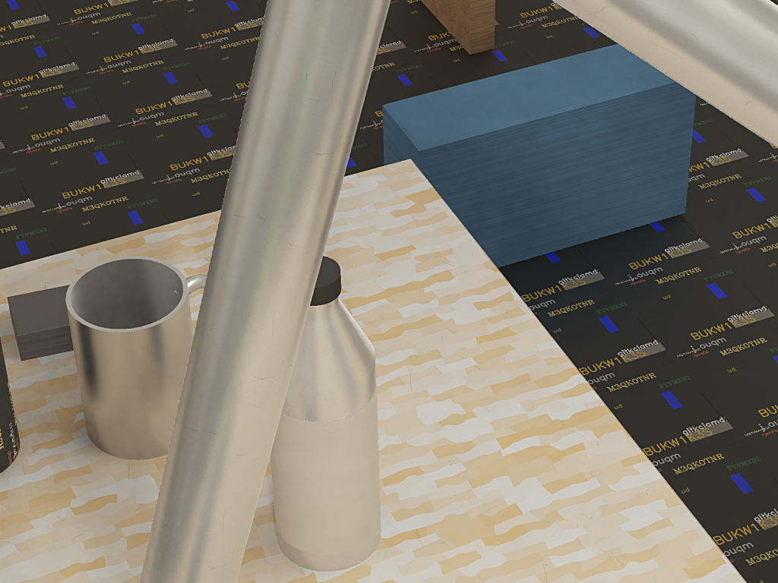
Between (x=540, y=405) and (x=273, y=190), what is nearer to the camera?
(x=273, y=190)

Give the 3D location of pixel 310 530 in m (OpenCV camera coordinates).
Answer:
(-0.048, 0.145, 1.190)

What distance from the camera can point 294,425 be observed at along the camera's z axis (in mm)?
1138

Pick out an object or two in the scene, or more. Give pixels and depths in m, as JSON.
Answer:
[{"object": "bottle", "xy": [328, 440], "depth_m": 1.142}]

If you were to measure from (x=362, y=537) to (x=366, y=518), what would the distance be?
0.015m

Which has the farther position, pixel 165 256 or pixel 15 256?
pixel 15 256

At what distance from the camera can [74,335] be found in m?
1.250

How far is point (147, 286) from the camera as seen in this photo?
4.252 ft

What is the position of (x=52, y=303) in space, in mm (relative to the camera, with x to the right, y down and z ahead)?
(-238, 8, 1385)

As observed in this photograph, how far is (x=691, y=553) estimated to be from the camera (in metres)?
1.217

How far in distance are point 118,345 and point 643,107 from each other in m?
1.576

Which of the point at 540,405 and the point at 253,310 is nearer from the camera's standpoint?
the point at 253,310

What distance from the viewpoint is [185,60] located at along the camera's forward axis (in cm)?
320.7

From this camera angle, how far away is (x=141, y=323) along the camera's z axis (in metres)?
1.317

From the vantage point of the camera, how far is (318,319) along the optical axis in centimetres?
110.9

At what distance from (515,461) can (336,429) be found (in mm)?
188

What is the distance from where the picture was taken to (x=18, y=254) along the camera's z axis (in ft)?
9.209

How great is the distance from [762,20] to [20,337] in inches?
30.59
